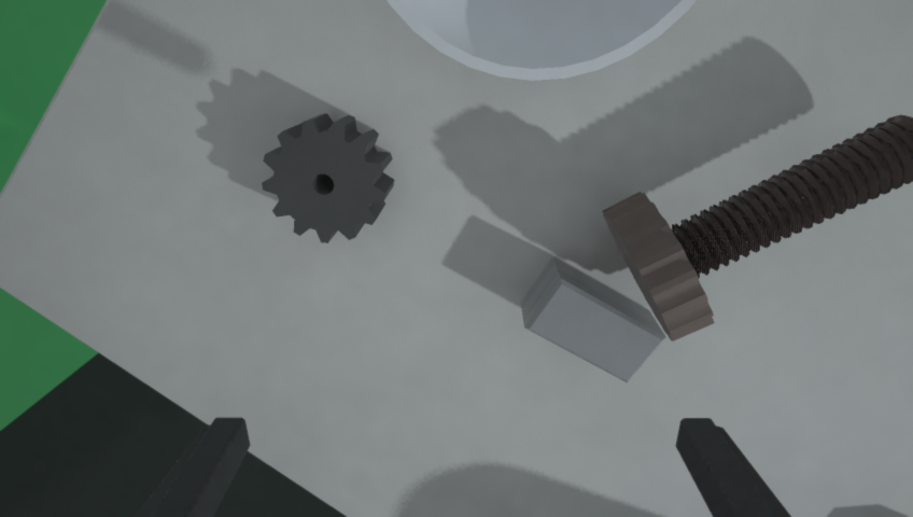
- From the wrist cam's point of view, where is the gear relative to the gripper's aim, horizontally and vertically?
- That's 4.0 cm to the left and 4.1 cm up.
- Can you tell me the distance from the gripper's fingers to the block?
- Looks like 8.5 cm.
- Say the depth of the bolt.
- I'd estimate 15.9 cm.
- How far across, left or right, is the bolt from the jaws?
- Best guess: 8.8 cm to the right.
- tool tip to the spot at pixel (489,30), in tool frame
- I'd say 0.8 cm to the right, 7.9 cm up and 8.0 cm forward.
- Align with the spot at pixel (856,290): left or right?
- I'd say right.
